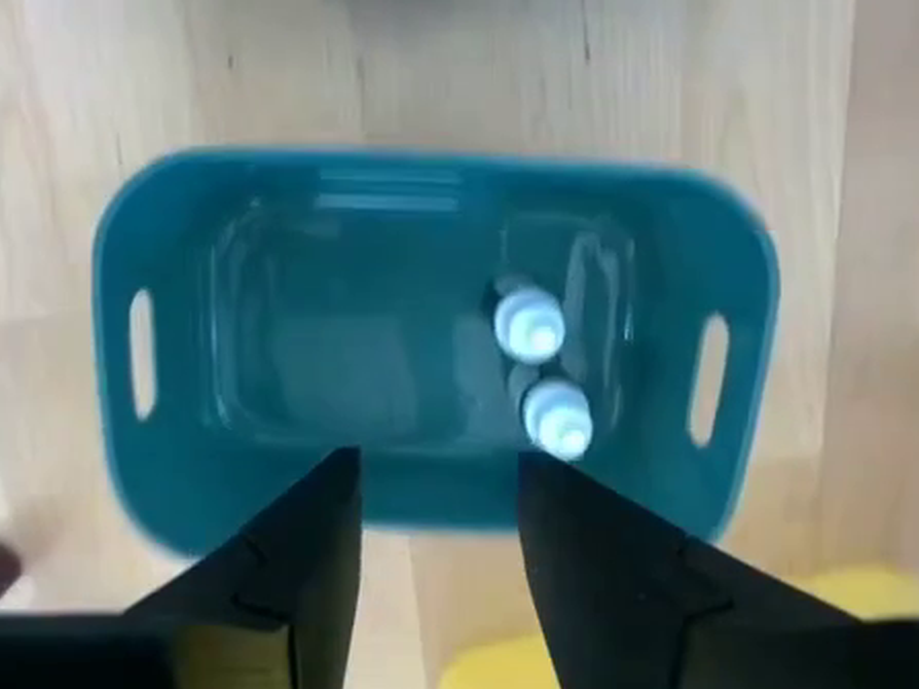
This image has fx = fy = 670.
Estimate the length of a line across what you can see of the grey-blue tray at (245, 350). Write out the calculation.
True span ~ 15.6 cm
Edge pixels: (95, 352), (769, 352)
Span in pixels = 769 - 95 = 674 px
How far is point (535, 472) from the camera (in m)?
0.097
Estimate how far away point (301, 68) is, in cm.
19.4
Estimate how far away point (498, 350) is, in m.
0.213
